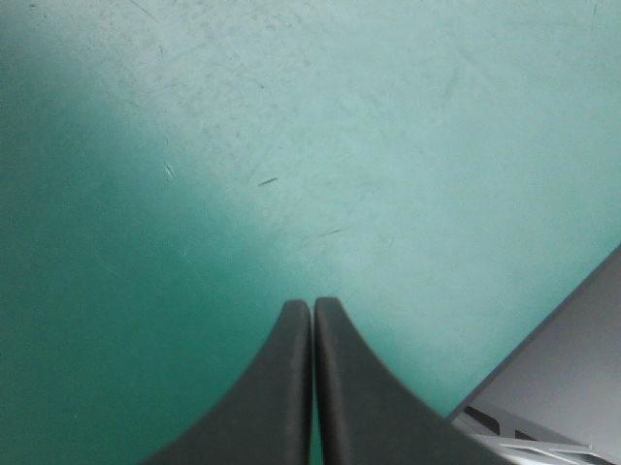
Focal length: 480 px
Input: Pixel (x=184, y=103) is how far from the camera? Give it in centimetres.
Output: 23.7 centimetres.
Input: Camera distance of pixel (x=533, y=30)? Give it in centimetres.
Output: 22.3 centimetres.
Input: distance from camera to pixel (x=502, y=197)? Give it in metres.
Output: 0.205 metres.
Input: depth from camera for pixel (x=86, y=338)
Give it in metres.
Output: 0.210 metres.
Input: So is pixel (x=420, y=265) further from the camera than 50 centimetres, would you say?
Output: No.
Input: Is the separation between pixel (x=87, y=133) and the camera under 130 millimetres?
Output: No.
